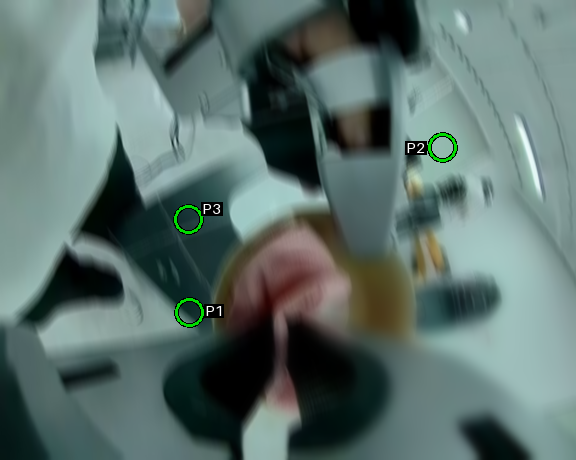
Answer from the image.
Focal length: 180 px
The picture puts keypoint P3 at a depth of 1 foot.
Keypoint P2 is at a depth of 9 feet.
